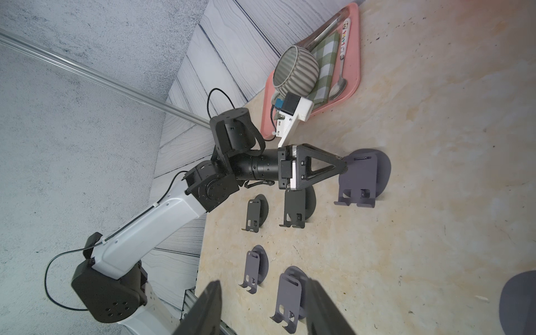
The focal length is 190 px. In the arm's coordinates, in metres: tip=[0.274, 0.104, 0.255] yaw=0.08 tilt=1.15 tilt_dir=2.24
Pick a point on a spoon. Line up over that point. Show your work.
Spoon: pixel (337, 88)
Spot straight below the gripper: (417, 273)
Offset right in the picture ~ -0.049 m
Offset up in the picture ~ 0.314 m
Picture right, in the arm's axes = (cos(yaw), sin(yaw)) = (cos(0.08), sin(0.08)) = (0.997, 0.080)
Picture up, in the arm's axes = (-sin(yaw), cos(yaw)) = (-0.080, 0.997)
Move = offset right * picture right + offset up * picture up = -0.049 * (0.997, 0.080) + 0.314 * (-0.080, 0.997) = (-0.074, 0.309) m
New position = tip + move = (0.274, 0.104) + (-0.074, 0.309) = (0.200, 0.413) m
Length of the move = sqrt((-0.074)**2 + 0.309**2) = 0.318 m
Lined up already (within 0.02 m)? 0.318 >= 0.02, so no
